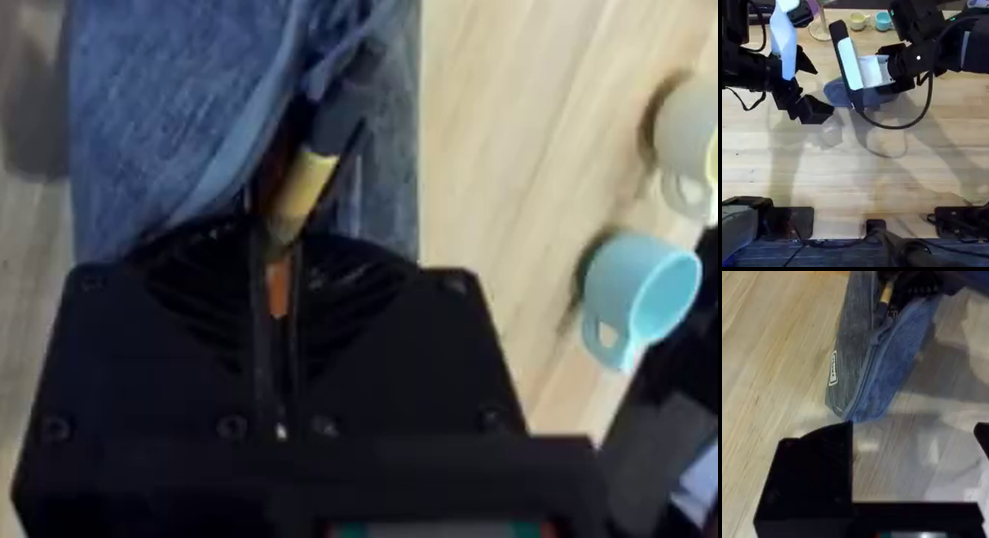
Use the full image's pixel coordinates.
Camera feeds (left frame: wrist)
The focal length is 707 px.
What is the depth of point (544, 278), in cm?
38.6
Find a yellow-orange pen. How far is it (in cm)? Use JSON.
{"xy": [301, 187], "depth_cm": 17.7}
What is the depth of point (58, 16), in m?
0.212
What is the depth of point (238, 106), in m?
0.173
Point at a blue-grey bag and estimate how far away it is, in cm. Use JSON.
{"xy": [203, 18], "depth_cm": 17.5}
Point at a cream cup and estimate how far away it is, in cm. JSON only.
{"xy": [717, 143], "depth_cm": 37.4}
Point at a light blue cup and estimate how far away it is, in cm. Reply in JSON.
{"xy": [639, 297], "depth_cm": 36.3}
